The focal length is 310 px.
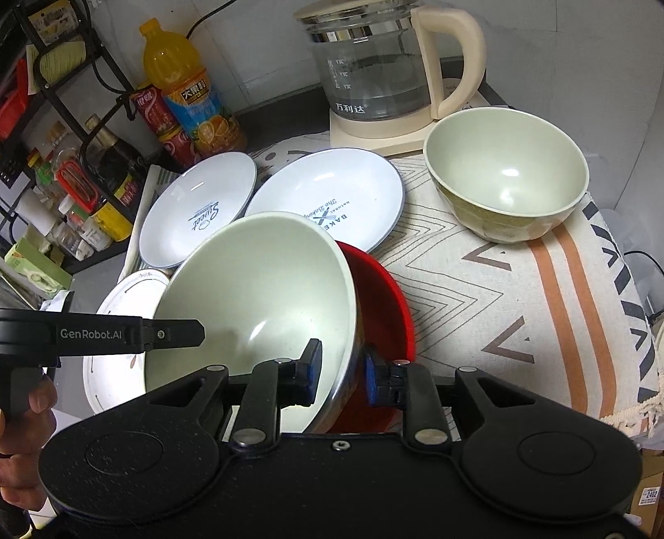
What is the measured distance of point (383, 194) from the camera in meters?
0.309

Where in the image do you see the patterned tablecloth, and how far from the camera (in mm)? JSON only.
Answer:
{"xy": [519, 299], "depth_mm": 227}

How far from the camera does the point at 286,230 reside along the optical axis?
165mm

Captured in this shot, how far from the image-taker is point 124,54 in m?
0.319

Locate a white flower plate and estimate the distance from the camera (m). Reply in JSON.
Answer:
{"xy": [120, 299], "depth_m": 0.345}

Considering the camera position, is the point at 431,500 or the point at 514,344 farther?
the point at 514,344

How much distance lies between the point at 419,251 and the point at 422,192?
7.7 cm

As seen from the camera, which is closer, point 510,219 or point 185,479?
point 185,479

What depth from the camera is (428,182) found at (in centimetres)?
31.3

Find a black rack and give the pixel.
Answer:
(66, 114)

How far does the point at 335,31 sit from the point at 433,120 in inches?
6.34

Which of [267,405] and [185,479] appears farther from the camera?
[267,405]

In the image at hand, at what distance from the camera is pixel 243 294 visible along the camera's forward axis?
19.7 centimetres

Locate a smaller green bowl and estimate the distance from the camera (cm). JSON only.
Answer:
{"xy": [506, 174], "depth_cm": 27.8}

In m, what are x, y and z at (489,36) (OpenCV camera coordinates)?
(0.245, -0.391, 0.350)

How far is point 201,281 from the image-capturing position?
18.7 centimetres

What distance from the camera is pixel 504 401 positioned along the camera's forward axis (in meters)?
0.071

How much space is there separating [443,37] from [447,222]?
13.36 inches

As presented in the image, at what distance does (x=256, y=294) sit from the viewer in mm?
198

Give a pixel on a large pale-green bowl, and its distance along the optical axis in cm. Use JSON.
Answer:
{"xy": [257, 299], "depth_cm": 19.9}

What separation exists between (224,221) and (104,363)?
257 millimetres

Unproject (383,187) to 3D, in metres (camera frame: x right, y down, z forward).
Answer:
(0.044, -0.090, 0.310)

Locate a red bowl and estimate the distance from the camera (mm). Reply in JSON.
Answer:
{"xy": [382, 299], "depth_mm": 188}
